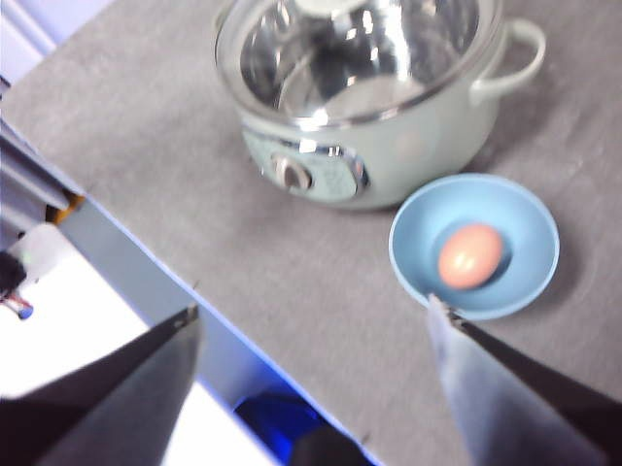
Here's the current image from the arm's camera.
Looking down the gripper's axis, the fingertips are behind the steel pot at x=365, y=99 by three hundred ninety-two millimetres.
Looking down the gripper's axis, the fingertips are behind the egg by one hundred ninety-seven millimetres.
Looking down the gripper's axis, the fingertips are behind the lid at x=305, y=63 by three hundred ninety-four millimetres.
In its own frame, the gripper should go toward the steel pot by fifty-three millimetres to the right and thirty-three millimetres up.
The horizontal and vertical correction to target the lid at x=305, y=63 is thirteen millimetres to the left and seventy millimetres up.
